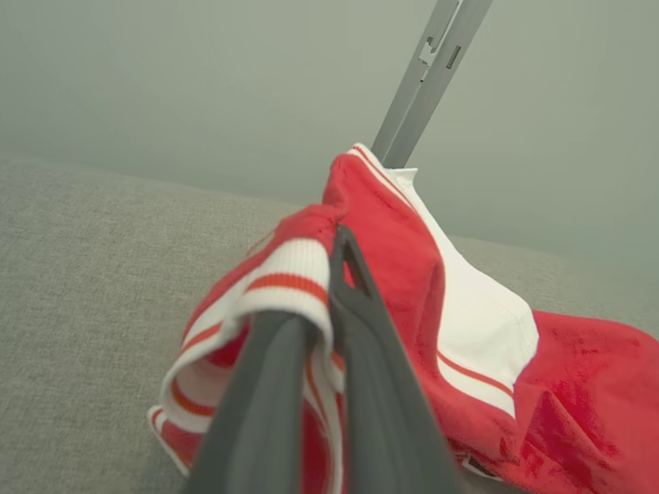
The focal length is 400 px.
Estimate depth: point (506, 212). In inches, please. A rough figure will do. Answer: 33
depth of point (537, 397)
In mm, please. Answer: 225
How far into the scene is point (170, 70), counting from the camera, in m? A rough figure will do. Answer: 0.54
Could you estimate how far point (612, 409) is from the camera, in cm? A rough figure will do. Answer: 24
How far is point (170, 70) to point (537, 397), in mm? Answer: 570
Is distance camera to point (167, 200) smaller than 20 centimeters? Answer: no
